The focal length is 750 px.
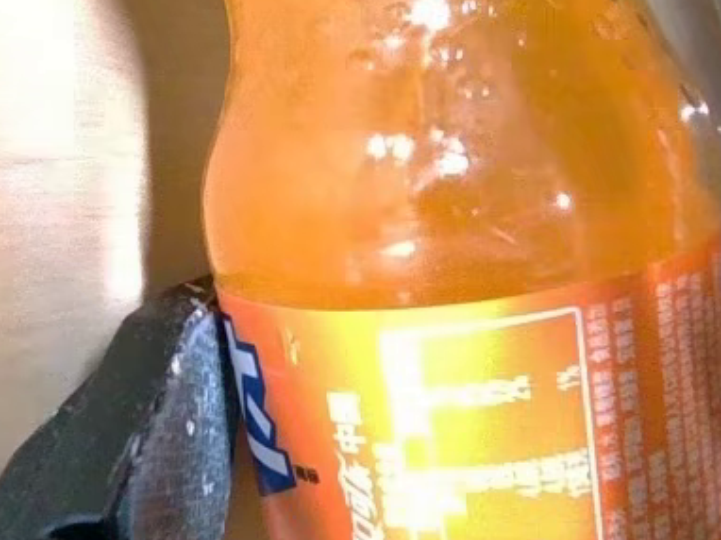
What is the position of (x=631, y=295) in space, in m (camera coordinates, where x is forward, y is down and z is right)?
(0.068, 0.002, 0.025)

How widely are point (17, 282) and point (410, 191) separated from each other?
0.143 feet

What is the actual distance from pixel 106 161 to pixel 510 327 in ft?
0.172

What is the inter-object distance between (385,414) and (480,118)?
0.029 meters

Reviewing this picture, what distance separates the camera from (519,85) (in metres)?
0.071

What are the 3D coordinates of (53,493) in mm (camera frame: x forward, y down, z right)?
(64, 19, -25)

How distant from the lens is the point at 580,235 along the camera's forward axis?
6.8 cm

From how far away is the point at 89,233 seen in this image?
88 millimetres

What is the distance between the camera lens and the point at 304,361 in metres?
0.073

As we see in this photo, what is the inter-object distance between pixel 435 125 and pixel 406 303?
1.7cm

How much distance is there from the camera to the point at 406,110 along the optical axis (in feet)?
0.235

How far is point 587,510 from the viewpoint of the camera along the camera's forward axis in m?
0.071

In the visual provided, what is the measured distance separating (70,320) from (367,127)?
4.1 cm

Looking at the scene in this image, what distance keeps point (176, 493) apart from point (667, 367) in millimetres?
48

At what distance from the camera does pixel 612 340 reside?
0.224 ft

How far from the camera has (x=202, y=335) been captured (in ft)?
0.266

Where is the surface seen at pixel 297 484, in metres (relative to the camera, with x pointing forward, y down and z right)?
(0.079, 0.022, -0.006)

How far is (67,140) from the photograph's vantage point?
0.086 m
